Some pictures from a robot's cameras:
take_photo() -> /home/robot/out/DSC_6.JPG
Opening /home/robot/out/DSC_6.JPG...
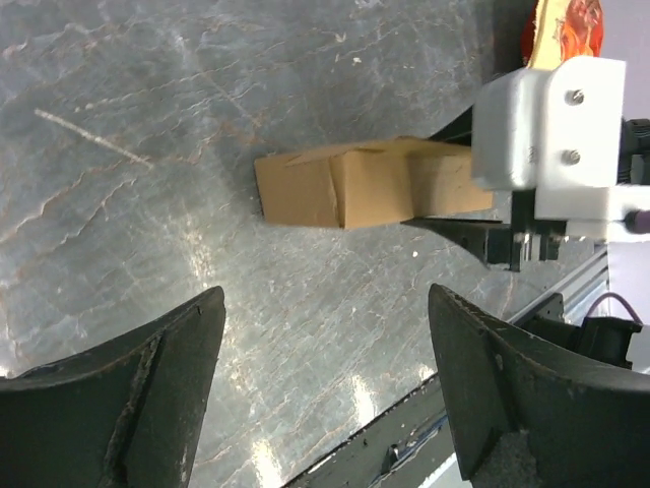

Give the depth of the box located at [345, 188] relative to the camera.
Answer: about 9.4 inches
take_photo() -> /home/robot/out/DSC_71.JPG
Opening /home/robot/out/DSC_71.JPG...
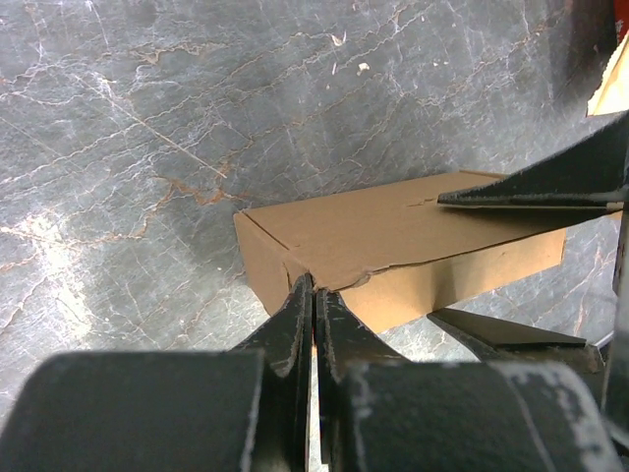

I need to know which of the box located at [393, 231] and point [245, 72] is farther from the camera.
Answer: point [245, 72]
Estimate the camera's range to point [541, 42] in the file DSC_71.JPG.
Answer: about 13.2 inches
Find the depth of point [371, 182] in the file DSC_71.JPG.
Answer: about 11.1 inches
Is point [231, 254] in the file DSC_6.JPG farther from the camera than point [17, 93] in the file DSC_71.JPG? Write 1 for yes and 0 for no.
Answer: 1
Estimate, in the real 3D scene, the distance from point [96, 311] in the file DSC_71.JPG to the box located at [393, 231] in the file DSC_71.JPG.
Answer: about 6.7 inches
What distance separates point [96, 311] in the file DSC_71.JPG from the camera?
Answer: about 8.5 inches
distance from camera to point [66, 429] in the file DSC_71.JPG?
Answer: about 1.2 inches
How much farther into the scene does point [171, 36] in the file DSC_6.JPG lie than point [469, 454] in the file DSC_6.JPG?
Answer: about 6.4 inches
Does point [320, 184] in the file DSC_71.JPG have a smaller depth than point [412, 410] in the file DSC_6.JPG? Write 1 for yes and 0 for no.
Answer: 1
